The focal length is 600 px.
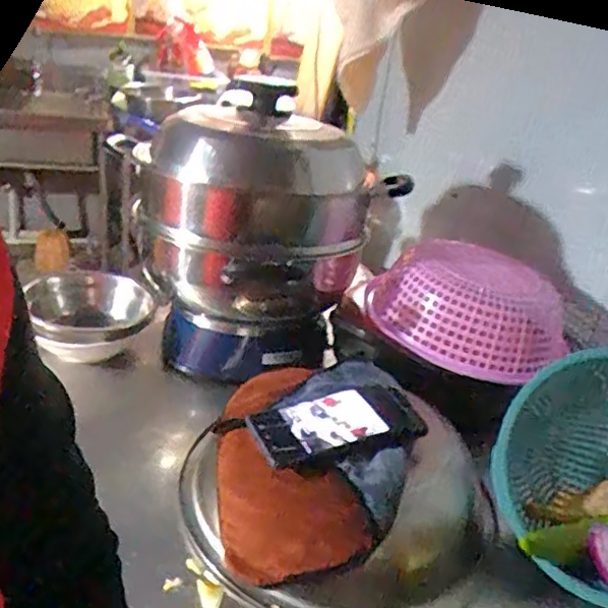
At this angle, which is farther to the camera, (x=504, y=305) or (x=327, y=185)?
(x=327, y=185)

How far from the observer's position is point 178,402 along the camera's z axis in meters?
0.93

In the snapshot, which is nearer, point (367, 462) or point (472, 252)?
point (367, 462)

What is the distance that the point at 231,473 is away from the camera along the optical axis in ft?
2.05

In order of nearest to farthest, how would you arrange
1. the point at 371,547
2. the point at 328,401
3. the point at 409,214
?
the point at 371,547
the point at 328,401
the point at 409,214

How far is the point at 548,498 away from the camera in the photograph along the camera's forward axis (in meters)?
0.71

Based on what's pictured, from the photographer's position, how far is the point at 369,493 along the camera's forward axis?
22.70 inches

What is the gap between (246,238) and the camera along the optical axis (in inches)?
31.88

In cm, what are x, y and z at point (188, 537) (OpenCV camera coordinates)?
(-12.1, 24.5, 62.8)

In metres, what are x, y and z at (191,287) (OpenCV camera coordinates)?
(-0.159, -0.024, 0.847)

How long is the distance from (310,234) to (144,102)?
6.302 ft

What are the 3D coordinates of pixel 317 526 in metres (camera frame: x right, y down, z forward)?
(0.013, 0.212, 0.569)

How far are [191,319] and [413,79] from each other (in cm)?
103.5

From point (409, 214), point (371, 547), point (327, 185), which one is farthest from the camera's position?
point (409, 214)

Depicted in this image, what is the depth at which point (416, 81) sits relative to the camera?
1.58 metres

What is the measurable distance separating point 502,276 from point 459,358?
148mm

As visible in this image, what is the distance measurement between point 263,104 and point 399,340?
0.39 metres

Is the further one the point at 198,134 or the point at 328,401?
the point at 198,134

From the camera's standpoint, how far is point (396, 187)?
3.055ft

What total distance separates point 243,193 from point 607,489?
59.3 cm

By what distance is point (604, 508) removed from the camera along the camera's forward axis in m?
0.68

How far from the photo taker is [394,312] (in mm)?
872

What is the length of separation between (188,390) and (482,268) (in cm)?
47.5
